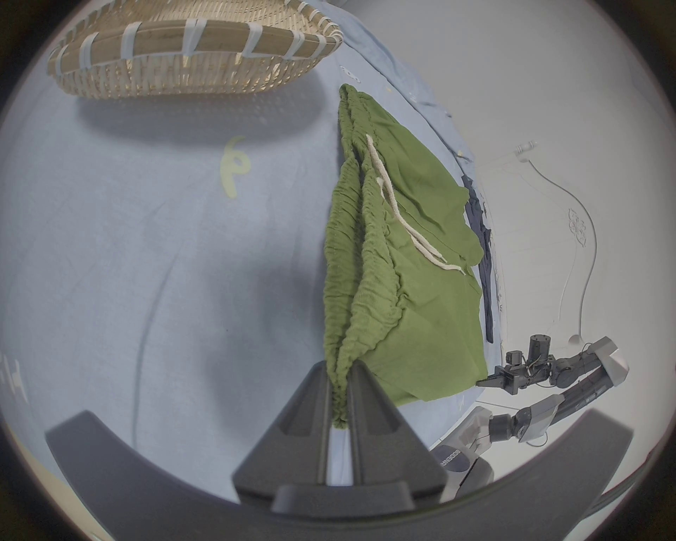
Q1. Please compare pixel (445, 200) and pixel (480, 185) and say which is nearer to the camera. Format: JSON
A1. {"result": "pixel (445, 200)"}

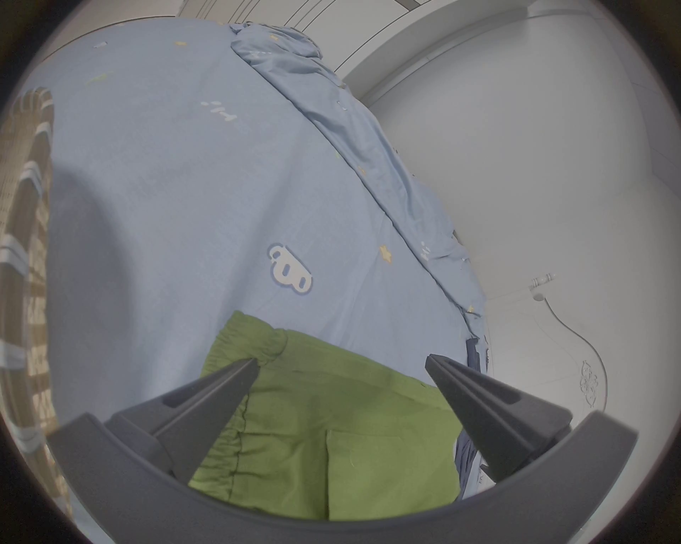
Q2. Please compare pixel (377, 132) and pixel (335, 109) and say which is nearer to the camera. Format: JSON
A2. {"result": "pixel (335, 109)"}

